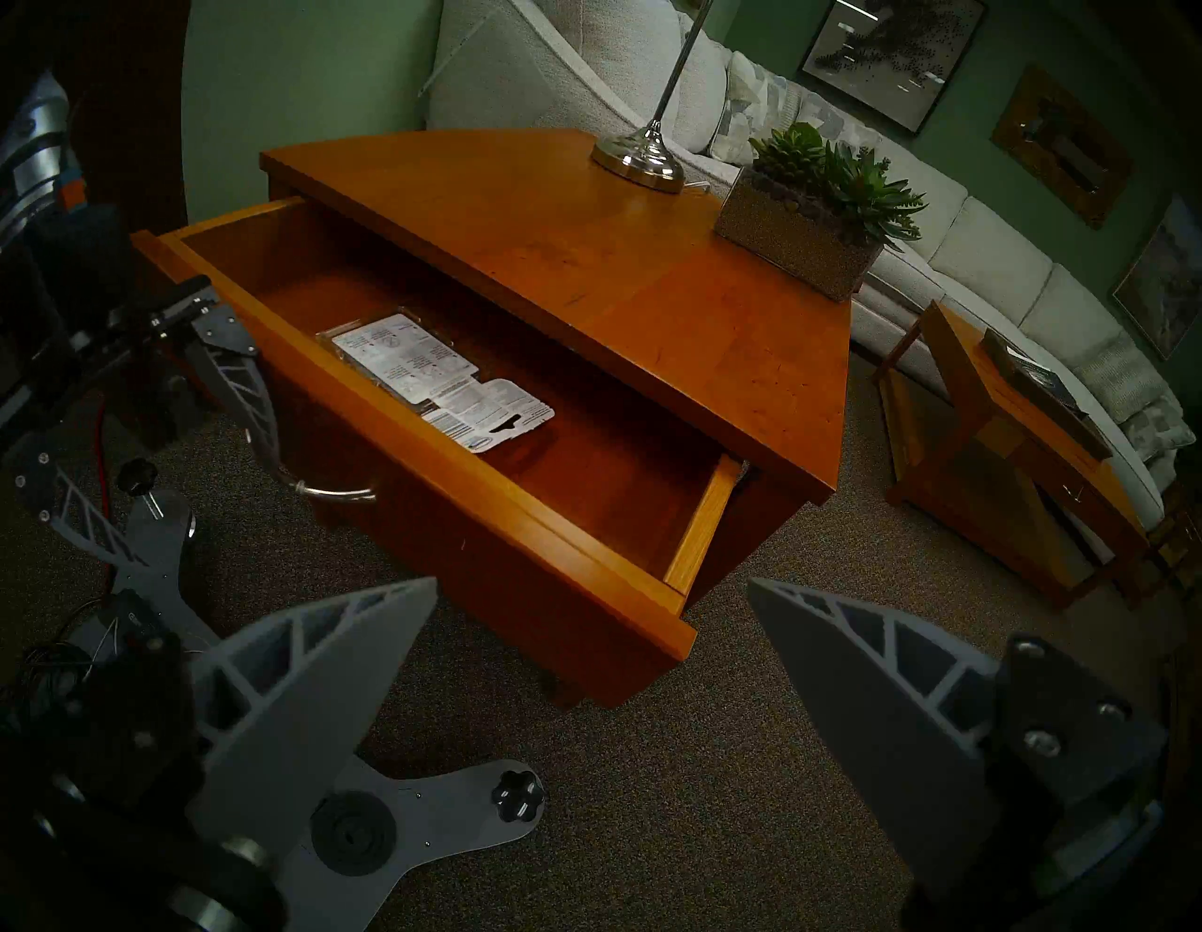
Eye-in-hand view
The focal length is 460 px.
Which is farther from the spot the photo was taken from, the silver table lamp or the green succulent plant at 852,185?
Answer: The silver table lamp.
